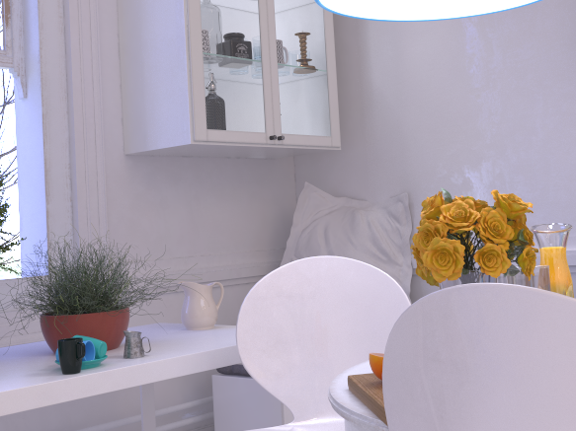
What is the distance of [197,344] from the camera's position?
242 centimetres

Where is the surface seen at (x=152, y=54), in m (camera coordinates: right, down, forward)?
(-0.50, -0.59, 3.23)

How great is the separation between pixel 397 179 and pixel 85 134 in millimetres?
1272

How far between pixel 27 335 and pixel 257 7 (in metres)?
1.46

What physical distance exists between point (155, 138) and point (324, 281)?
124 cm

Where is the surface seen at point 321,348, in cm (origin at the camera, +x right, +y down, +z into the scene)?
(9, 33, 221)

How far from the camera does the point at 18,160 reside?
328 cm

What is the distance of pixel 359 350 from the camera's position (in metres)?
2.20

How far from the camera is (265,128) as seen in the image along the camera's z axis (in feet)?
11.0

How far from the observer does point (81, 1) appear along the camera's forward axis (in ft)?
10.7

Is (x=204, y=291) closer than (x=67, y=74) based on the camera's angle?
Yes

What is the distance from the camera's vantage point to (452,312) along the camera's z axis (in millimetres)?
1033

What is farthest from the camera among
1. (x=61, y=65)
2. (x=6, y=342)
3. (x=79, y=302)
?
(x=61, y=65)

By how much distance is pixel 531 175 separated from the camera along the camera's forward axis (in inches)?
127

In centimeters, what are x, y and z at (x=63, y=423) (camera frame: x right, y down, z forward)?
(-77, 72, 313)

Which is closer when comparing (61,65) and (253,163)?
(61,65)

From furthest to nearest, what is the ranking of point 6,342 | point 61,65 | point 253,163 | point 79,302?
point 253,163
point 61,65
point 6,342
point 79,302

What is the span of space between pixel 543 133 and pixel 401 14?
127 centimetres

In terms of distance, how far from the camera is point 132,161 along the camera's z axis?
11.1ft

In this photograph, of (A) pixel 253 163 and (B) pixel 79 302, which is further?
(A) pixel 253 163

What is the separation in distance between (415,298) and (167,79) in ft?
4.40

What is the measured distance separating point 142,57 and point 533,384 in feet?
8.40

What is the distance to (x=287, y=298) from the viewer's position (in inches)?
87.0
